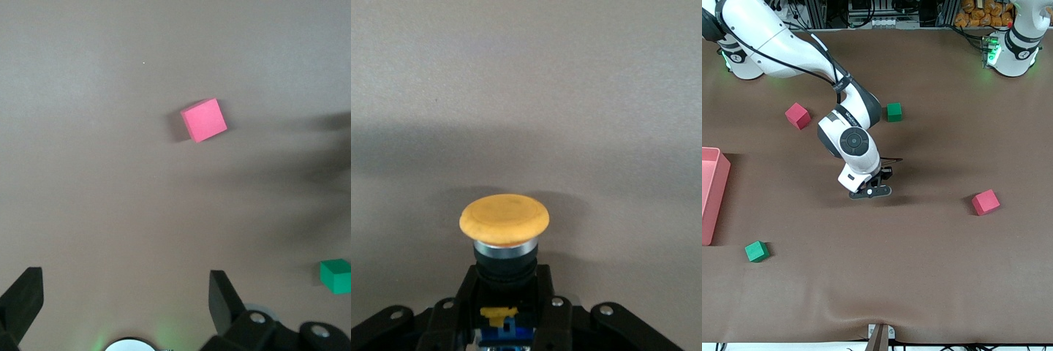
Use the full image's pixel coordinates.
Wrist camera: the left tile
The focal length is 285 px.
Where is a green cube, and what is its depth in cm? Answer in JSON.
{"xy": [338, 276], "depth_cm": 58.4}
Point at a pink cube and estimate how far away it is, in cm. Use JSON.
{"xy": [203, 119], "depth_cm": 49.8}
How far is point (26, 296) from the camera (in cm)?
13.0
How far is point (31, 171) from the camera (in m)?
0.589
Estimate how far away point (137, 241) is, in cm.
62.6
